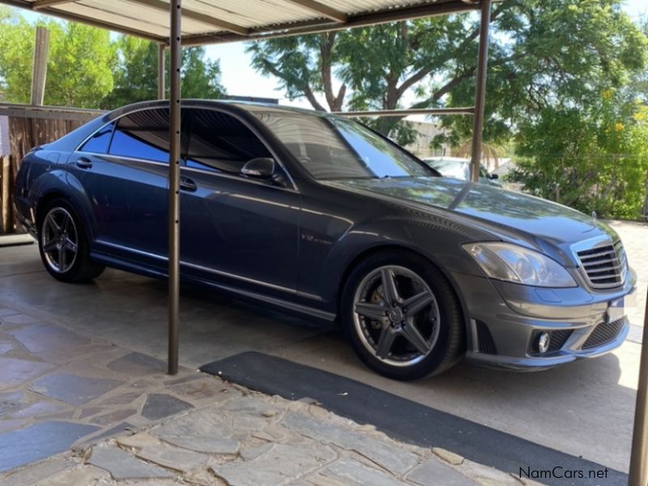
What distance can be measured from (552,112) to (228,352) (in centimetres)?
1231

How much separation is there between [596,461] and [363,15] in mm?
5043

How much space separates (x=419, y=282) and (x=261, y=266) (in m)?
1.17

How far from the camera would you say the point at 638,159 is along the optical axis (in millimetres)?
13398

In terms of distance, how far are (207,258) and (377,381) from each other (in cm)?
158

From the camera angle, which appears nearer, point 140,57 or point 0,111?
point 0,111

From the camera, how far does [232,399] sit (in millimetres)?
3404

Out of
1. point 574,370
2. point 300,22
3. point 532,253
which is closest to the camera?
point 532,253

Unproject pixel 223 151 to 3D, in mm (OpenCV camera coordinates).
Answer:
(-737, -666, 4676)

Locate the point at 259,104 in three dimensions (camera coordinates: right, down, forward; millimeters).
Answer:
(-504, -1088, 5012)

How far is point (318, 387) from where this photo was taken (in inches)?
143

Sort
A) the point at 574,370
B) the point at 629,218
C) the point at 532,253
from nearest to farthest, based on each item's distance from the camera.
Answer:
the point at 532,253
the point at 574,370
the point at 629,218

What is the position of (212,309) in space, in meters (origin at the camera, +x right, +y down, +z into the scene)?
(-0.91, 0.54, 5.25)

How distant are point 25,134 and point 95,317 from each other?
13.3 ft

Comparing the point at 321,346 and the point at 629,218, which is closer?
the point at 321,346

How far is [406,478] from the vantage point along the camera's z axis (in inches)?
105

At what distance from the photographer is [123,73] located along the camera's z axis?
122 feet

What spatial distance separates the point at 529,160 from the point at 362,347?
12.6 m

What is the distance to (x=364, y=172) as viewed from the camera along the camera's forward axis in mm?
4586

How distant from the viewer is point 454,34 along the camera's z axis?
2050 centimetres

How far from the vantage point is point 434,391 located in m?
3.68

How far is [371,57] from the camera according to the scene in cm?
2030

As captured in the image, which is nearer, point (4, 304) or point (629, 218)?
point (4, 304)
